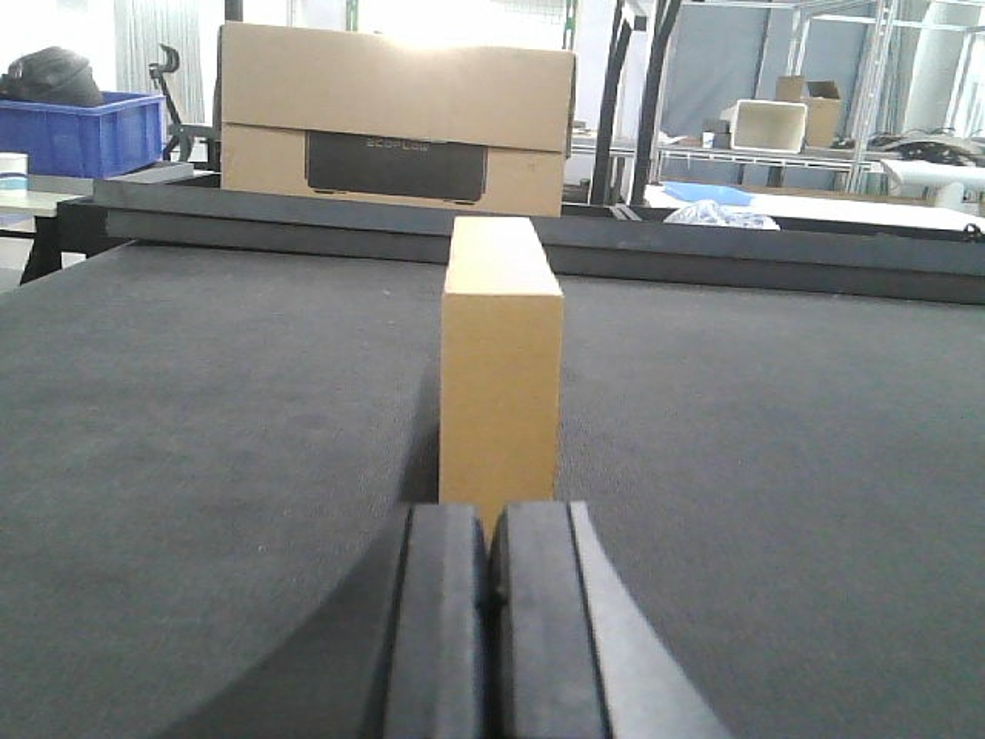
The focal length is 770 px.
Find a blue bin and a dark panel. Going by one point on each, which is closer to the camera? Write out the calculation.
Blue bin: pixel (77, 130), depth ≈ 160.9 cm
Dark panel: pixel (396, 170), depth ≈ 102.5 cm
Compare the depths: 102.5 < 160.9
Closer to the camera: dark panel
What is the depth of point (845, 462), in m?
0.555
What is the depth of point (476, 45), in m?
1.000
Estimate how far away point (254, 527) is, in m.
0.413
